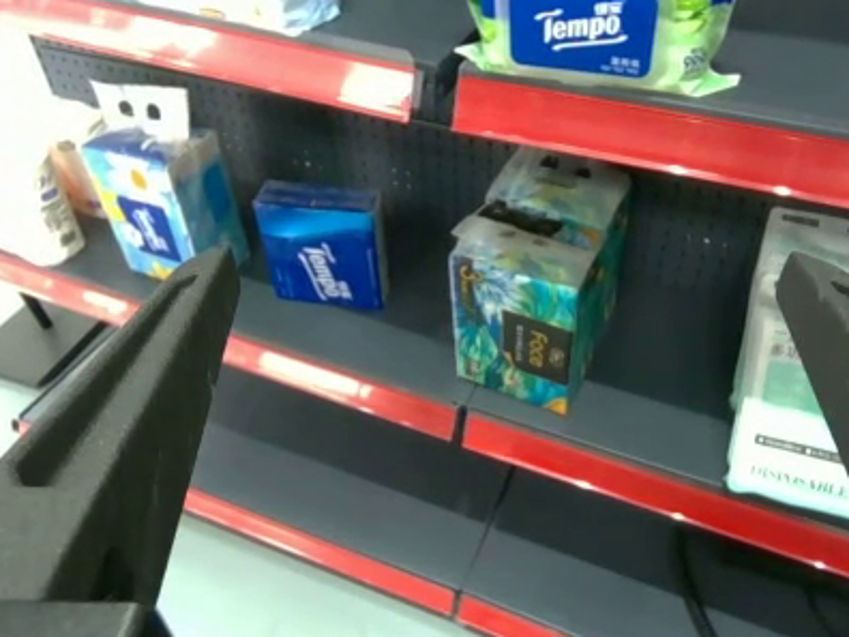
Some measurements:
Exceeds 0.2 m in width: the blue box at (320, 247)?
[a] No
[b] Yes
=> a
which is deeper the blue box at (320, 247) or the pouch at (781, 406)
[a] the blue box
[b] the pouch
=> a
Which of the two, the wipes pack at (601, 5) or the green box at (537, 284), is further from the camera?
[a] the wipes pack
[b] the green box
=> b
